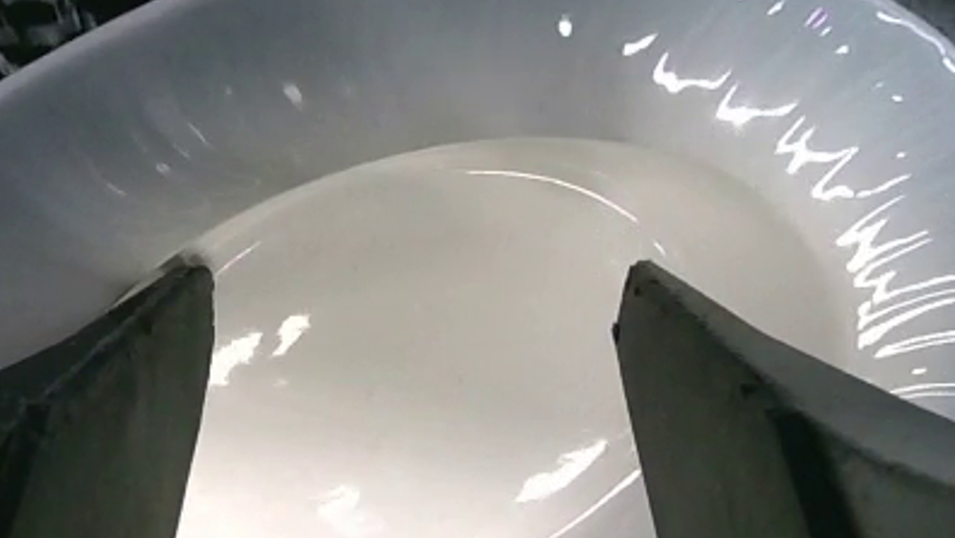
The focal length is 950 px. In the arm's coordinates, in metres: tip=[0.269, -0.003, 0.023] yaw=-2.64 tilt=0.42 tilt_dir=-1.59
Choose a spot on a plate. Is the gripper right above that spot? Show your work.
Plate: pixel (425, 182)
Spot straight below the gripper: (388, 237)
Offset right in the picture ~ 0.007 m
Offset up in the picture ~ 0.010 m
Picture right, in the arm's axes = (cos(yaw), sin(yaw)) = (cos(-2.64), sin(-2.64)) = (-0.877, -0.481)
Picture up, in the arm's axes = (-sin(yaw), cos(yaw)) = (0.481, -0.877)
Move = offset right * picture right + offset up * picture up = 0.007 * (-0.877, -0.481) + 0.010 * (0.481, -0.877) = (-0.001, -0.012) m
Goal = tip + move = (0.269, -0.003) + (-0.001, -0.012) = (0.268, -0.015) m
Length of the move = sqrt((-0.001)**2 + (-0.012)**2) = 0.012 m
Lined up (within 0.02 m)? 0.012 < 0.02, so yes
